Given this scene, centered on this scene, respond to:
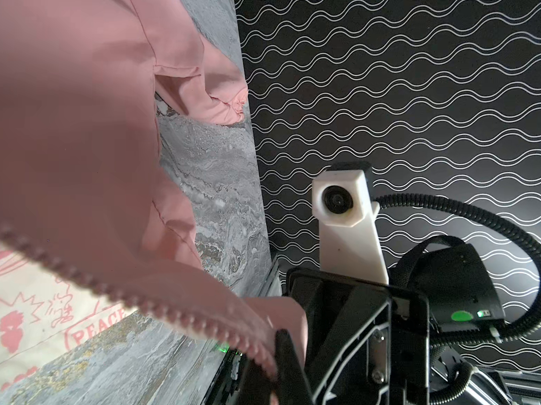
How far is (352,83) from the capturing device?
0.51m

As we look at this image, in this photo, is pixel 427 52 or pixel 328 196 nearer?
pixel 328 196

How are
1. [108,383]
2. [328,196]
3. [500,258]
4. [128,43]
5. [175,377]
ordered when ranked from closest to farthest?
1. [328,196]
2. [128,43]
3. [108,383]
4. [175,377]
5. [500,258]

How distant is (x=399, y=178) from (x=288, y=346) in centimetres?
56.0

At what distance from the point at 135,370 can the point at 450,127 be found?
0.65 m

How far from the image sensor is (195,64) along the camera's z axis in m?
0.26

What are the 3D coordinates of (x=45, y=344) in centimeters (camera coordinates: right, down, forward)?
(-16.7, 9.9, 18.0)

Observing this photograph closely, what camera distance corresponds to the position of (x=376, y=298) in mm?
135

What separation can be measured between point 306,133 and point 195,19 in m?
0.32

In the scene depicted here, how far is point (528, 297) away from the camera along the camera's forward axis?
51.1cm

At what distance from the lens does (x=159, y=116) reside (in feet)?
0.94

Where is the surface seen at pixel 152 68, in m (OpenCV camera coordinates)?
(-0.114, -0.121, 0.222)

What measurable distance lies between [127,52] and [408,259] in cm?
30.0

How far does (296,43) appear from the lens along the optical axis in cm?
52.6

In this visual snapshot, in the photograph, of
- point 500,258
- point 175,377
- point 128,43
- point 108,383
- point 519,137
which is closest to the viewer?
point 128,43

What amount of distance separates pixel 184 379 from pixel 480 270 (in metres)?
0.35

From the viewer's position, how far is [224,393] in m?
0.39

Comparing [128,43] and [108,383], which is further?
[108,383]

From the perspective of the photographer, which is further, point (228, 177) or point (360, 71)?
point (360, 71)

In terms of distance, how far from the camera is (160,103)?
287 millimetres

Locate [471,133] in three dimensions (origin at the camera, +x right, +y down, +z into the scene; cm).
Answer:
(42.3, -13.6, 46.9)

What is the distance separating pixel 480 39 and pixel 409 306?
54.8 cm

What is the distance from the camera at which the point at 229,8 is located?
478mm
